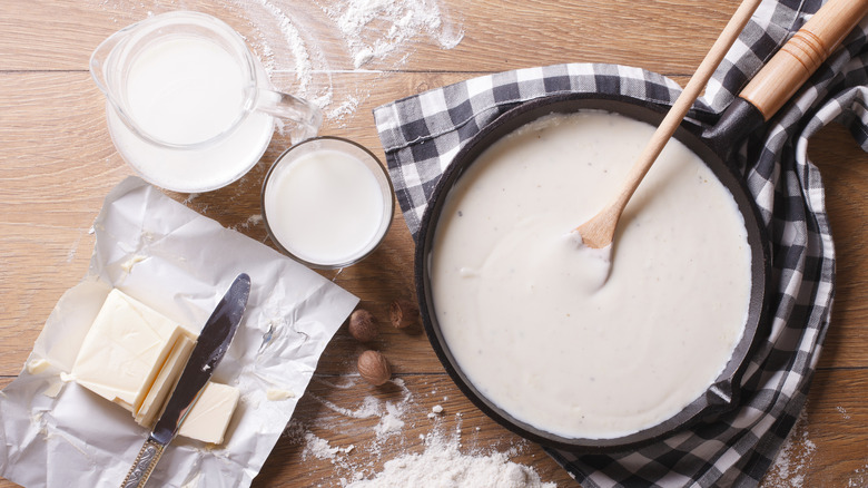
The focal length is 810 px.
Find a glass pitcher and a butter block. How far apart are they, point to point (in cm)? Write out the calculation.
Glass pitcher: at (190, 100), depth ≈ 56.5 cm
Butter block: at (125, 350), depth ≈ 57.7 cm
Gap across the image ≈ 18.3 cm
Depth gap = 57.7 − 56.5 = 1.2 cm
Distance = √(gap across the image² + depth gap²) = √(18.3² + 1.2²) = 18.3 cm
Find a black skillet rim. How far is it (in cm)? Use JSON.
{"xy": [755, 241], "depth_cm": 54.0}
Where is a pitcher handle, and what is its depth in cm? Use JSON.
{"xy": [292, 113], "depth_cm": 56.3}
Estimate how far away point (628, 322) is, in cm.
54.0
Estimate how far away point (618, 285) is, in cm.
54.1
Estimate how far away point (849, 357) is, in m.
0.61
